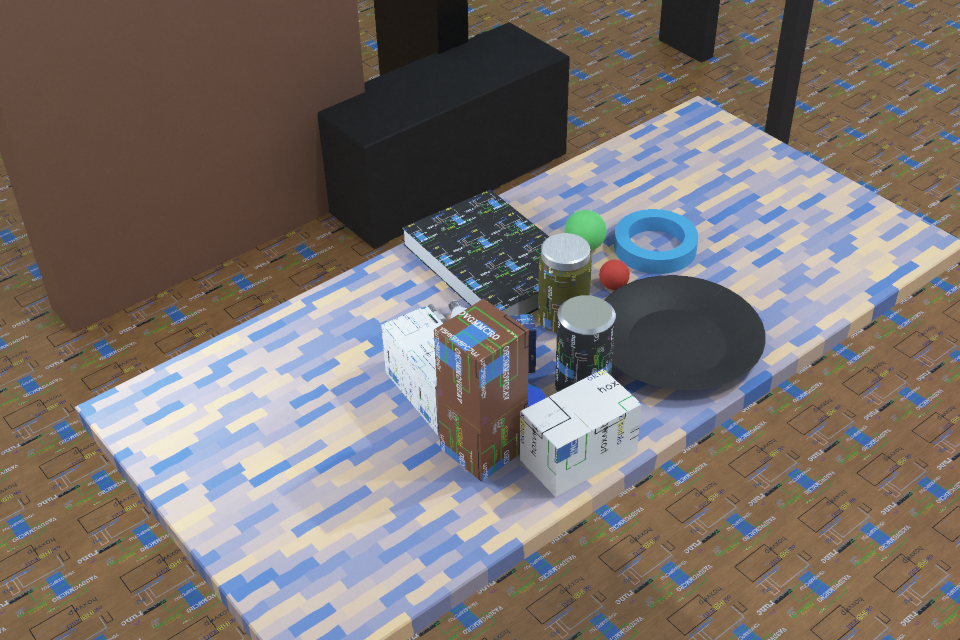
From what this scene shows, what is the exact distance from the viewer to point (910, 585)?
7.831 feet

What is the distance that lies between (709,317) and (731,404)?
14.7cm

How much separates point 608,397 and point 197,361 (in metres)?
0.522

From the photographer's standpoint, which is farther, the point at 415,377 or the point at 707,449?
the point at 707,449

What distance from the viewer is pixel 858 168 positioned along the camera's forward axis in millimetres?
3425

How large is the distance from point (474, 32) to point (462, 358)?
115.18 inches

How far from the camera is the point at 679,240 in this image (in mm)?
1694

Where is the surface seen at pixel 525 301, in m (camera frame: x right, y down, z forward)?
(0.058, -0.024, 1.570)

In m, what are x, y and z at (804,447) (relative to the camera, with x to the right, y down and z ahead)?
(0.699, 0.275, 2.657)

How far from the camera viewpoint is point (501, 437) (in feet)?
4.457

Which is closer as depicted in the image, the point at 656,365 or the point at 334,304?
the point at 656,365

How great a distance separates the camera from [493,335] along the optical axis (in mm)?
1282

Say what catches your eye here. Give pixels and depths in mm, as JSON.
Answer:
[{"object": "ball", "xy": [614, 274], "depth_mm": 1591}, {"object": "plate", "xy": [684, 332], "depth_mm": 1549}]

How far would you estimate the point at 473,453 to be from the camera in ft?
4.455

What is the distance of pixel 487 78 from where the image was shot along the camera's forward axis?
10.519 feet

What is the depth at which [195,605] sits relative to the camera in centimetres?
237.9

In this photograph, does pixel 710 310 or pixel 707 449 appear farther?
pixel 707 449

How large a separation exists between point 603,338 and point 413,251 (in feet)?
1.269
